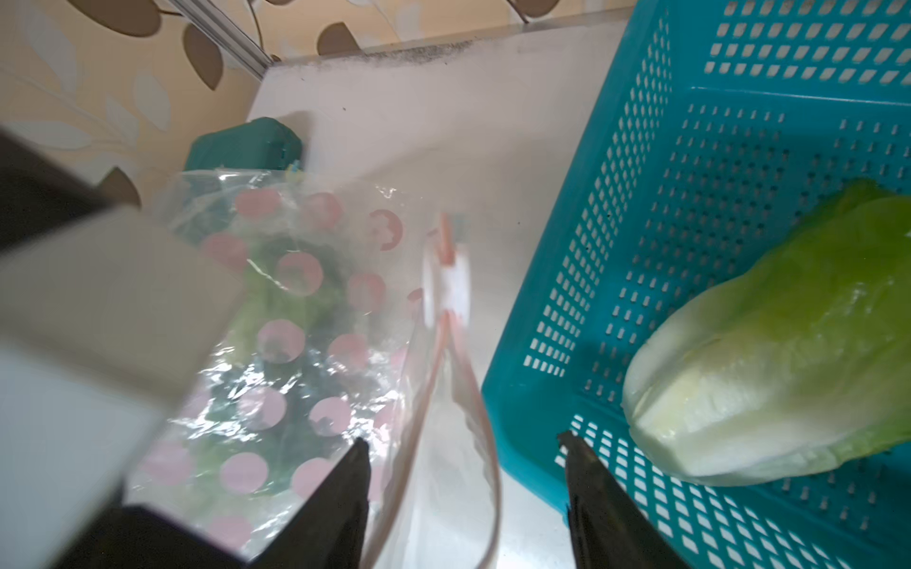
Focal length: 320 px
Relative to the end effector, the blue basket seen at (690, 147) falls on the right.
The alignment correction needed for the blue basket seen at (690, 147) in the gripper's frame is 0.191m to the right and 0.060m up.
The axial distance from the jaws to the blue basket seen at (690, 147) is 0.228m.
